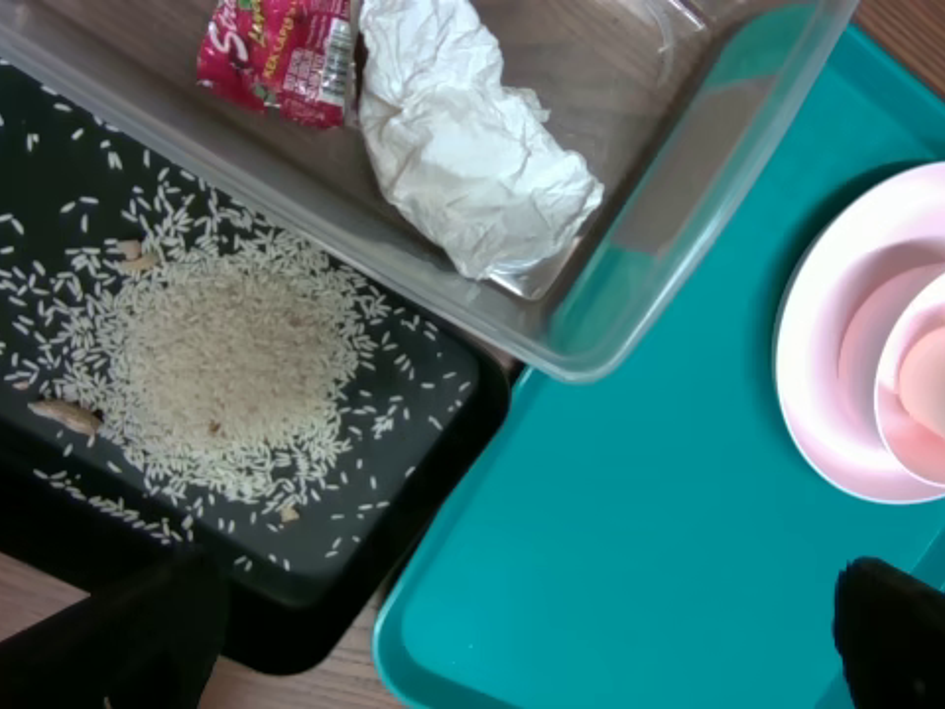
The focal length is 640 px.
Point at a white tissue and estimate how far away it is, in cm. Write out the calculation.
Location: (481, 180)
Edges: (381, 184), (511, 89)
Size in pixels = √((511 - 381)² + (184 - 89)²) = 161 px
True size ≈ 6.5 cm
Distance = focal length × true size / size in pixels = 640 × 6.5 / 161 = 25.8 cm
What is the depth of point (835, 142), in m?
0.32
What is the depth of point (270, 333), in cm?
29.8
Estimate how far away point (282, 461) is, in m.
0.31
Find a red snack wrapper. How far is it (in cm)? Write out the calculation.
Location: (276, 52)
Edges: (199, 64), (351, 64)
Size in pixels = 351 - 199 = 152 px
True size ≈ 5.8 cm
Distance = focal length × true size / size in pixels = 640 × 5.8 / 152 = 24.4 cm
